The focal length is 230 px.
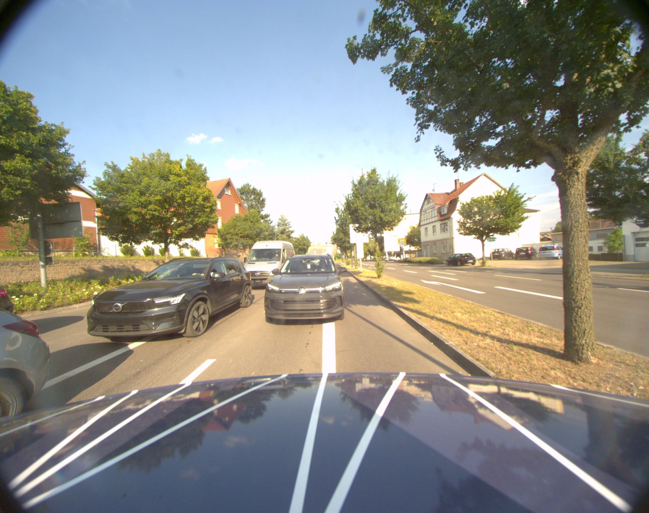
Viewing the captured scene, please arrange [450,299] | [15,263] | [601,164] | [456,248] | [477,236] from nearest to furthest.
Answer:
1. [601,164]
2. [450,299]
3. [15,263]
4. [477,236]
5. [456,248]

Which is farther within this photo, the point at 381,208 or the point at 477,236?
the point at 477,236

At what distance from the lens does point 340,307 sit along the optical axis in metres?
4.90

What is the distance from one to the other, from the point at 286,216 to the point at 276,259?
1663 inches

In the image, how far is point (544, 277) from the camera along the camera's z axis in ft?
43.8

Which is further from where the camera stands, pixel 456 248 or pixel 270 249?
pixel 456 248

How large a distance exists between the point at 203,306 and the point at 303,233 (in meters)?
47.3

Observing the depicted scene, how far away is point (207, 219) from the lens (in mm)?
15732

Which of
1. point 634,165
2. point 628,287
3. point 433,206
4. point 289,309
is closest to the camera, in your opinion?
point 289,309

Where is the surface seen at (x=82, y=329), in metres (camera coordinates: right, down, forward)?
(-4.14, 1.20, 3.88)

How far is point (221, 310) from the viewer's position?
219 inches

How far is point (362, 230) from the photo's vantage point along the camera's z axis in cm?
1329

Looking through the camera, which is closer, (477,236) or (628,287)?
(628,287)

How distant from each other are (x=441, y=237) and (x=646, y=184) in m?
25.5

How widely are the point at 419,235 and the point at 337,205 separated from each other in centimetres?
3142

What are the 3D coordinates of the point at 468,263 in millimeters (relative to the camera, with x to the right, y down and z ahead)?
(15786, 440, 25166)

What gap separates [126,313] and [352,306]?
5.67 m

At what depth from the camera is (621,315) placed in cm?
565

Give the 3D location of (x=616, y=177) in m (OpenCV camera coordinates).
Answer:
(13.89, -3.90, 10.90)

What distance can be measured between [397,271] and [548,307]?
14.9 m

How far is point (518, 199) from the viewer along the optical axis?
19.2 m

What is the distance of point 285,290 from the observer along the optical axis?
4.90 meters

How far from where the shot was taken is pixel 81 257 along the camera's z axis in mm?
18888
